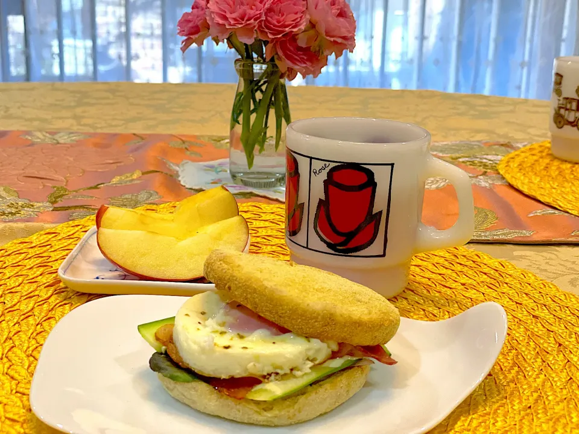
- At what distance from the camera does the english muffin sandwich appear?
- I'd say 43.8 centimetres.
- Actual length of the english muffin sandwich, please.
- Approximately 10.9 centimetres.
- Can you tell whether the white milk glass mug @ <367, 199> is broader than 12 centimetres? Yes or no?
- no
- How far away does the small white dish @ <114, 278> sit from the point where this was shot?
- Estimated at 56.7 centimetres.
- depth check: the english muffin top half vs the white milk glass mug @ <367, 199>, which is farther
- I'd go with the white milk glass mug.
